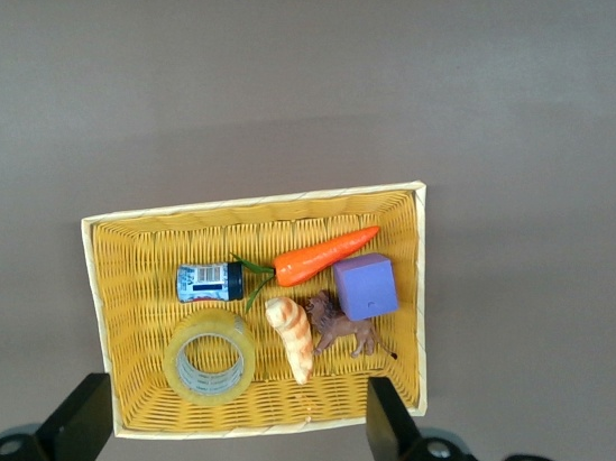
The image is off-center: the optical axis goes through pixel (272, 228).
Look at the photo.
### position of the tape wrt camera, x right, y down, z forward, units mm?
(-86, 201, 543)

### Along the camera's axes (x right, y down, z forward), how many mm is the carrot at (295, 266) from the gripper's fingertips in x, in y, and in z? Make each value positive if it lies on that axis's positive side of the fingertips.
(39, -14, 362)

